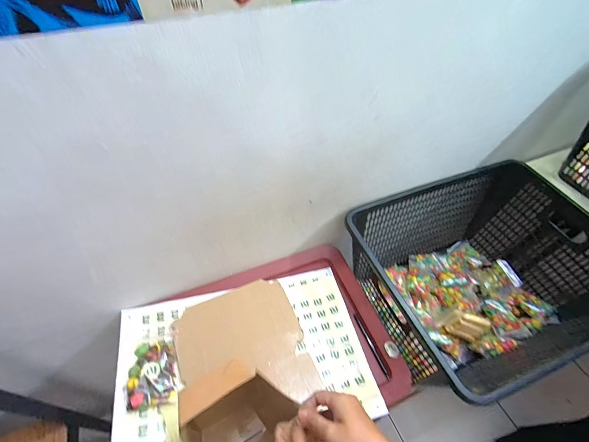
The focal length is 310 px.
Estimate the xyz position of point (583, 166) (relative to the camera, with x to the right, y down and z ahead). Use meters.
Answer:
(0.723, -0.136, 0.766)

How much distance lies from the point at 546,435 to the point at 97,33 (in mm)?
1465

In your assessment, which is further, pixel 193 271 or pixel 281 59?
pixel 193 271

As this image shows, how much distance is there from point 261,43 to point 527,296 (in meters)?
0.932

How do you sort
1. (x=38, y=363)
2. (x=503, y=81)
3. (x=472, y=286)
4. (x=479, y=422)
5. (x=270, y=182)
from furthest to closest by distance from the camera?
(x=479, y=422) → (x=472, y=286) → (x=38, y=363) → (x=503, y=81) → (x=270, y=182)

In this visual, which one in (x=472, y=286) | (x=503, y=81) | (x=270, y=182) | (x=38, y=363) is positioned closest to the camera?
(x=270, y=182)

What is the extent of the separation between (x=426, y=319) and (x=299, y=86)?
70.6cm

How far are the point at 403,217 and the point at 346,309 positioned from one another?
15.93 inches

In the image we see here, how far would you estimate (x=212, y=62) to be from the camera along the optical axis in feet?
1.204

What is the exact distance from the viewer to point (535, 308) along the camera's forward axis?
2.703ft

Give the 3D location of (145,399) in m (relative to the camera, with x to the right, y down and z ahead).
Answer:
(-0.275, 0.329, 0.564)

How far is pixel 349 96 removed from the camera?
48.6 cm

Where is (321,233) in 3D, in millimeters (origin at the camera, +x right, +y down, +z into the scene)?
(65, 31, 742)

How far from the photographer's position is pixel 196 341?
25.71 inches

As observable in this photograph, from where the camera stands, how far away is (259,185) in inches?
21.85

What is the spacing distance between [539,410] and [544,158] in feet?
3.569

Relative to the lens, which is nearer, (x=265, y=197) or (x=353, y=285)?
(x=265, y=197)

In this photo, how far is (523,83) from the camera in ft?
2.118

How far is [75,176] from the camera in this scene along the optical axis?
0.413m

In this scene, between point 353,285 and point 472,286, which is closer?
point 353,285

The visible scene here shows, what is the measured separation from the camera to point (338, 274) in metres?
0.760

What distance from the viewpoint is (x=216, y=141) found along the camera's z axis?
447 millimetres

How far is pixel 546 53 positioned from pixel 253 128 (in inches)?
24.33
